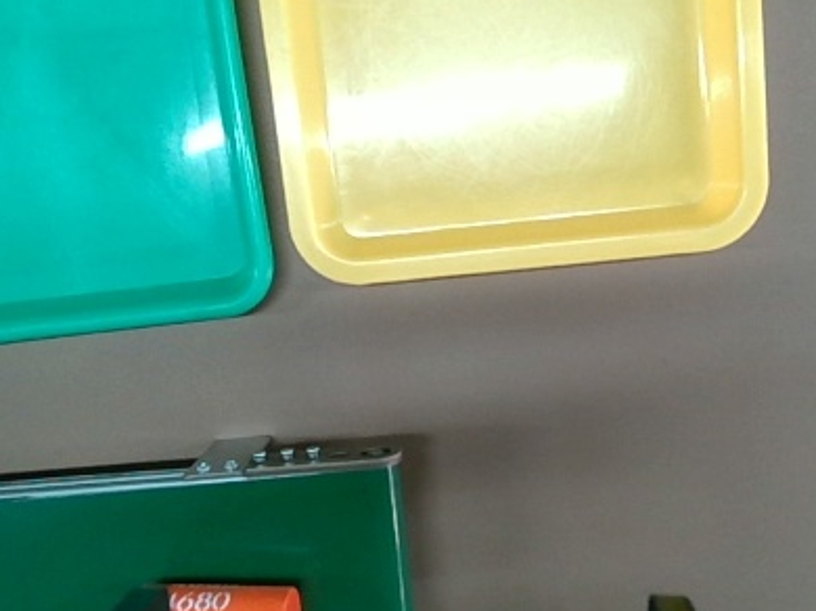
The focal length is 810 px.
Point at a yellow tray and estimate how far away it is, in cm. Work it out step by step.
Pixel: (513, 3)
Edge pixels: (266, 50), (760, 26)
Apparent size = √((760 − 266)² + (50 − 26)²) = 495 px
Actual size ≈ 26.5 cm
Depth = focal length × actual size / apparent size = 810 × 26.5 / 495 = 43.4 cm
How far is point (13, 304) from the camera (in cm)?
47.9
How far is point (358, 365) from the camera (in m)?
0.486
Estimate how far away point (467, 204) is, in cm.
47.1
